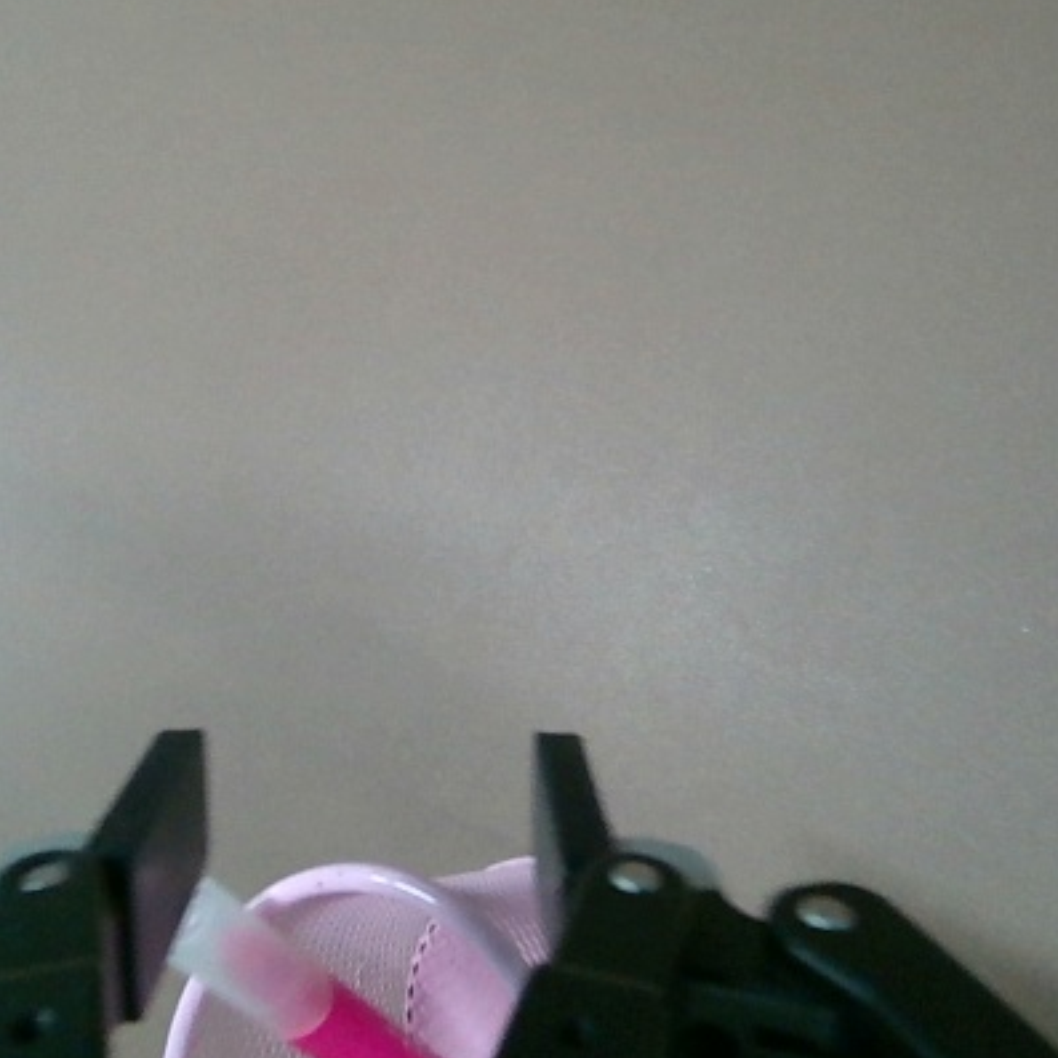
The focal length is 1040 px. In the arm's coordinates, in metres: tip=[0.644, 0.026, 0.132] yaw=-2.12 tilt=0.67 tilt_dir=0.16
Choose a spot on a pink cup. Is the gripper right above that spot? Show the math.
Pink cup: pixel (451, 926)
Going straight down, the gripper lands at: (626, 843)
Gap right in the image: about -0.009 m
Gap up in the image: about -0.016 m
Image right, in the arm's axes = (cos(yaw), sin(yaw)) = (cos(-2.12), sin(-2.12)) = (-0.522, -0.853)
Image up, in the arm's axes = (-sin(yaw), cos(yaw)) = (0.853, -0.522)
Move = gap right * image right + gap up * image up = -0.009 * (-0.522, -0.853) + (-0.016) * (0.853, -0.522) = (-0.009, 0.016) m
Goal = tip + move = (0.644, 0.026) + (-0.009, 0.016) = (0.635, 0.042) m
Length of the move = sqrt((-0.009)^2 + 0.016^2) = 0.018 m
Lined up (within 0.02 m)? 0.018 < 0.02, so yes
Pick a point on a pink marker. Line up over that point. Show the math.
Pink marker: pixel (283, 992)
Going straight down, the gripper lands at: (626, 843)
Gap right in the image: about -0.035 m
Gap up in the image: about -0.027 m
Image right, in the arm's axes = (cos(yaw), sin(yaw)) = (cos(-2.12), sin(-2.12)) = (-0.522, -0.853)
Image up, in the arm's axes = (-sin(yaw), cos(yaw)) = (0.853, -0.522)
Move = gap right * image right + gap up * image up = -0.035 * (-0.522, -0.853) + (-0.027) * (0.853, -0.522) = (-0.005, 0.044) m
Goal = tip + move = (0.644, 0.026) + (-0.005, 0.044) = (0.639, 0.070) m
Length of the move = sqrt((-0.005)^2 + 0.044^2) = 0.044 m
Lined up before the move (within 0.02 m)? 0.044 >= 0.02, so no
